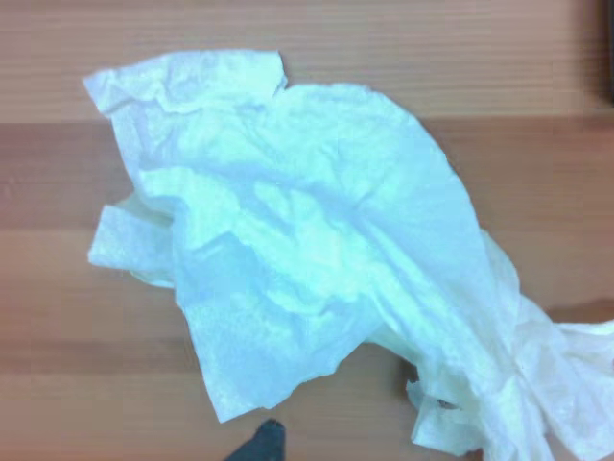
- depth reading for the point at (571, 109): 212 millimeters
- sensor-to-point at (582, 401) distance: 186 millimeters
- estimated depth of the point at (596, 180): 212 millimeters
